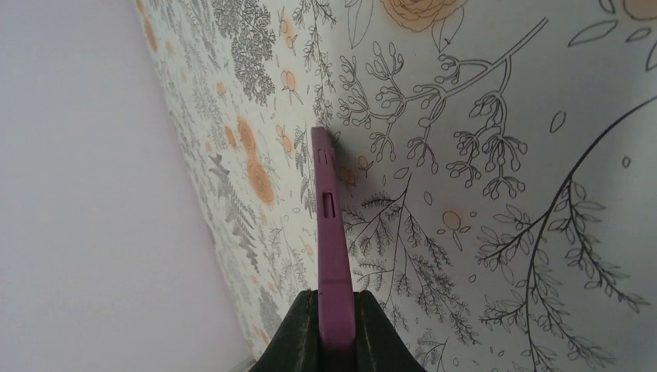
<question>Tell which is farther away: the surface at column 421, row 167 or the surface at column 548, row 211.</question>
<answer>The surface at column 421, row 167</answer>
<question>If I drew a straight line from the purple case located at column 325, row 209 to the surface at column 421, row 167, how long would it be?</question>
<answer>5.9 cm</answer>
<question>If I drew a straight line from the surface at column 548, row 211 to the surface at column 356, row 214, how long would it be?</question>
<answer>10.6 cm</answer>
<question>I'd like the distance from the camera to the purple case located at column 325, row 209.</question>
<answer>10.7 cm</answer>
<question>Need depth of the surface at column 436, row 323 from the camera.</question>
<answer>17.7 cm</answer>
